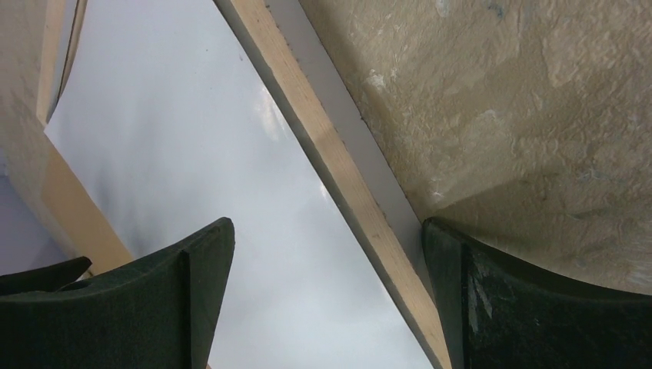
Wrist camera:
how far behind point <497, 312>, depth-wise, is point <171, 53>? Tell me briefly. 113mm behind.
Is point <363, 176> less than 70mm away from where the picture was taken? No.
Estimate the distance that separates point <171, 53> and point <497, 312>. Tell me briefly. That's roughly 210mm.
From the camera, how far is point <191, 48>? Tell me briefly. Approximately 186mm.
